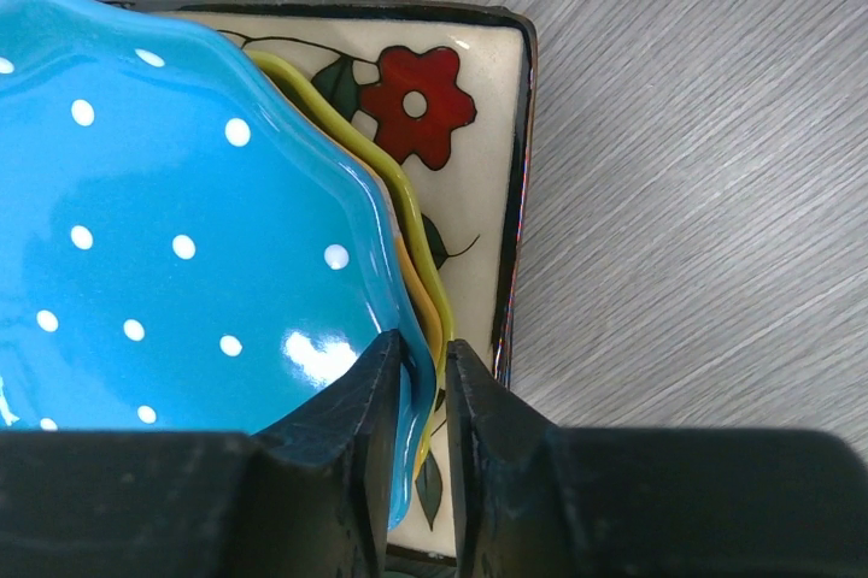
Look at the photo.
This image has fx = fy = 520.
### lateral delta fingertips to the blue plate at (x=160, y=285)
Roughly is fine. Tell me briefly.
About 0.08 metres to the left, I think.

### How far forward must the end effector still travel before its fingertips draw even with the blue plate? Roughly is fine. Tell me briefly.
The blue plate is 0.02 metres ahead.

